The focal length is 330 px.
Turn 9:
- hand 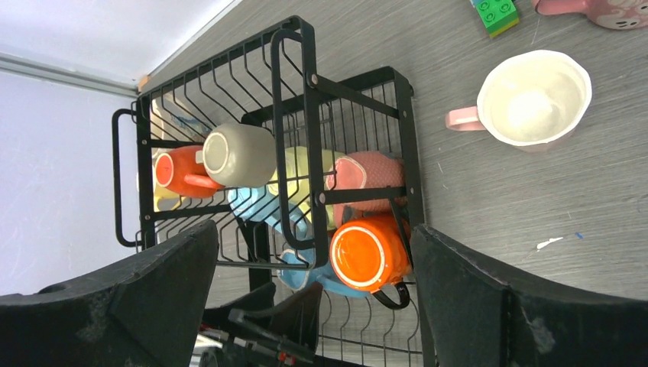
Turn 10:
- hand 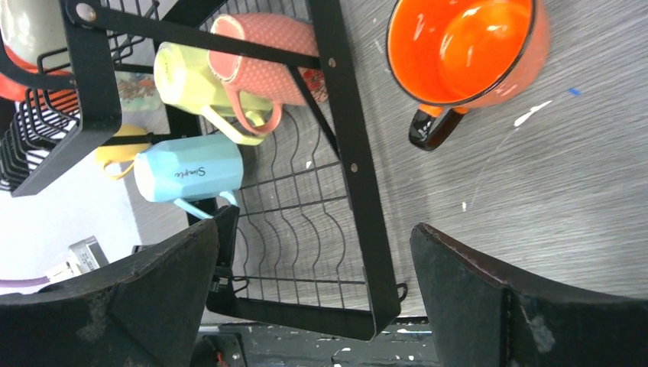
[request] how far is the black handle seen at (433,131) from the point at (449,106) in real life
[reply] 2.7 cm
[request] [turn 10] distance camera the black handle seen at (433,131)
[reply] 22.6 cm
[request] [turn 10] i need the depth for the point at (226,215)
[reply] 40.1 cm
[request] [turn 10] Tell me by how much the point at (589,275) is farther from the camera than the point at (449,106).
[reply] 3.7 cm
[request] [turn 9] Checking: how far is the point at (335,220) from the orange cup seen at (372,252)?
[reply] 6.3 cm
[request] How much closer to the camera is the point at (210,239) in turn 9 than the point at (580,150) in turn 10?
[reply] 9.3 cm
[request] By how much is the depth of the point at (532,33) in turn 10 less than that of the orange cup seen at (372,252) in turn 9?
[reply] 20.3 cm
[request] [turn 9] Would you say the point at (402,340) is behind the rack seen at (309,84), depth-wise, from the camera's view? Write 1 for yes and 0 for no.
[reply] 1
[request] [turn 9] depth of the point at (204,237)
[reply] 13.1 cm
